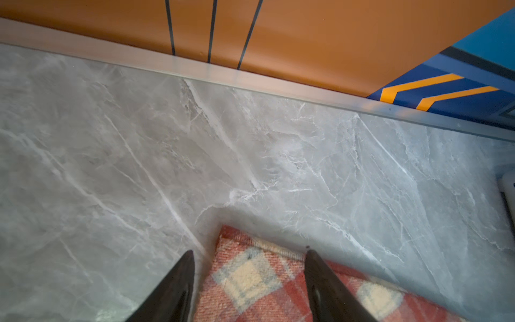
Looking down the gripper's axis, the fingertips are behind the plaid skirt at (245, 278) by 3.1 cm.
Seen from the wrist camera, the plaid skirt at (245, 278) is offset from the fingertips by 0.4 cm to the left.
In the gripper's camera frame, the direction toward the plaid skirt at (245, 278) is down.
